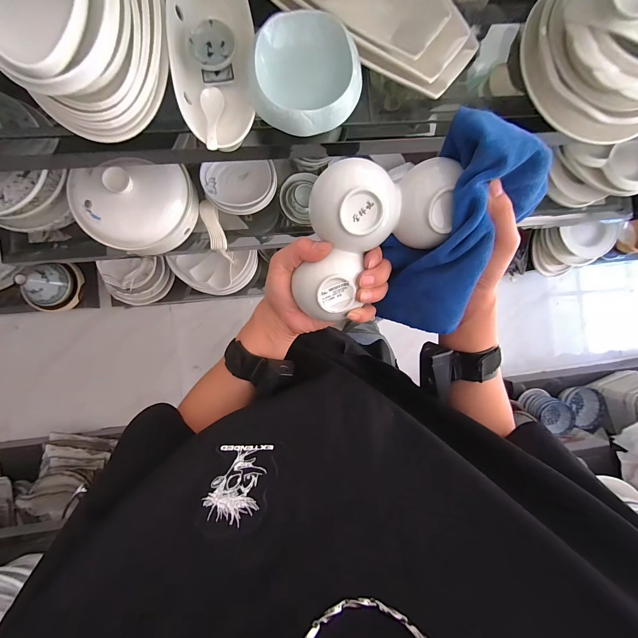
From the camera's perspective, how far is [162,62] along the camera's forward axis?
0.47 metres

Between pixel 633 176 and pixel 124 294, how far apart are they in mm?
1839

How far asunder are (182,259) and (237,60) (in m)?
0.84

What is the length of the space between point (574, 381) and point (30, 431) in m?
2.73

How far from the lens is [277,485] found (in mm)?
220

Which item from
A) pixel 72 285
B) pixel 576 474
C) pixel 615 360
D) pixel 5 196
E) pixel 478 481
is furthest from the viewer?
pixel 615 360

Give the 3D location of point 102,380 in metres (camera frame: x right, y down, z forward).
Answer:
(-1.068, 0.305, 1.445)

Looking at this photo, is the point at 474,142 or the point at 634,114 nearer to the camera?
the point at 474,142

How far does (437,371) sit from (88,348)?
1.66 meters

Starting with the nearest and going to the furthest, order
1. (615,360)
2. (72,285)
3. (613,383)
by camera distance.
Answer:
(72,285) < (613,383) < (615,360)

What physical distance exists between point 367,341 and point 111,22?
676 millimetres

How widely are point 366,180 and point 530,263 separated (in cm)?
163.8

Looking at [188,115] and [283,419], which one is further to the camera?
[188,115]

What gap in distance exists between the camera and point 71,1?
0.36 metres

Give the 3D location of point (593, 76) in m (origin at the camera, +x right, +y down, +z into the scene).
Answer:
(0.455, -0.402, 0.485)

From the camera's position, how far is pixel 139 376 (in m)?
1.52

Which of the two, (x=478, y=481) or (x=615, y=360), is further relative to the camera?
(x=615, y=360)

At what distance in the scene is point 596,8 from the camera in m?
0.46

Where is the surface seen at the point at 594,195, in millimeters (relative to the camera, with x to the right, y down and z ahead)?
(919, -412, 974)

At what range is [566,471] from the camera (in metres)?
0.29

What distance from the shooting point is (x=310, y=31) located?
1.512 ft

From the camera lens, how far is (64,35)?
0.36 meters

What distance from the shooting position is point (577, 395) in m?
1.48
